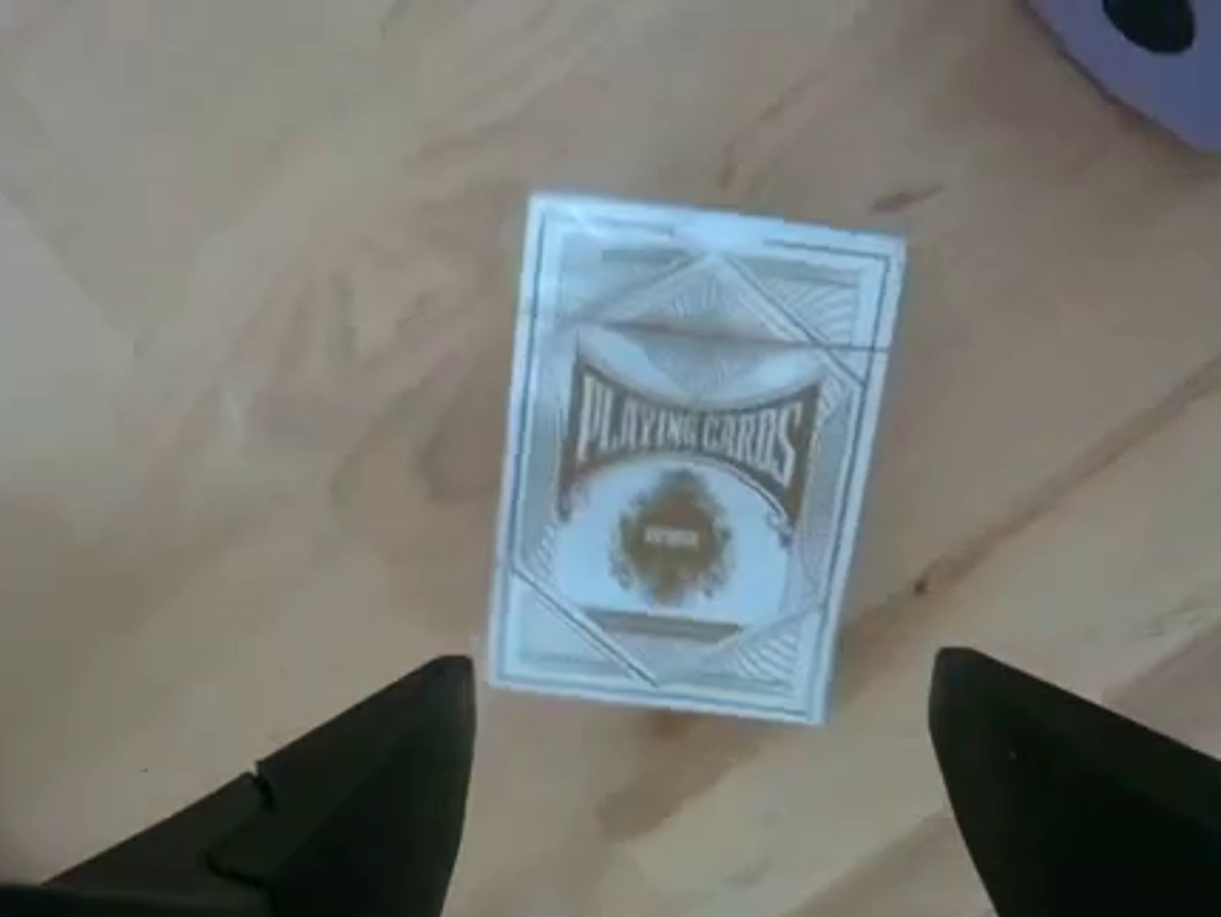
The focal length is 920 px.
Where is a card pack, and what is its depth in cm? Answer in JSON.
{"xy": [685, 464], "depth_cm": 16.5}
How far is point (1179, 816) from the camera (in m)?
0.065
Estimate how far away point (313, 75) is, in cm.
17.0
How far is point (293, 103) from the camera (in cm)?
17.1
